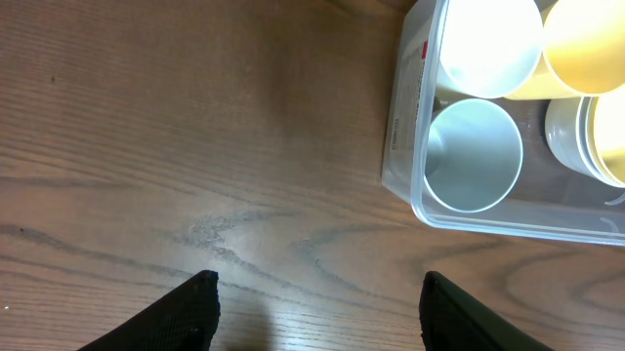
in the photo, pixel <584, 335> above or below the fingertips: below
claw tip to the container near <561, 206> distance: 347 mm
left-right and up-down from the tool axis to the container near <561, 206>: 257 mm right, 100 mm down
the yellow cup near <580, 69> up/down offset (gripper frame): 40 mm up
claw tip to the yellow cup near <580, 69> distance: 271 mm
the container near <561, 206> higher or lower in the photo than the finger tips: higher
